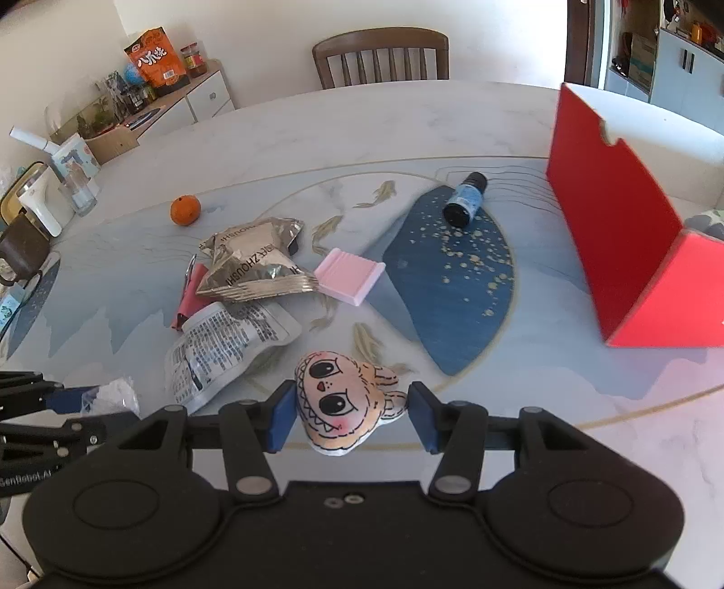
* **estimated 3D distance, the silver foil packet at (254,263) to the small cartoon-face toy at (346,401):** 14 cm.
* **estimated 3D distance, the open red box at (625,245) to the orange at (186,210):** 40 cm.
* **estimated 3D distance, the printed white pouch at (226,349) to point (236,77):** 126 cm.
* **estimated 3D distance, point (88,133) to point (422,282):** 105 cm.
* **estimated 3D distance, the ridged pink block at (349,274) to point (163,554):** 23 cm.
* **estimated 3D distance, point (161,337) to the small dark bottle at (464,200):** 28 cm.
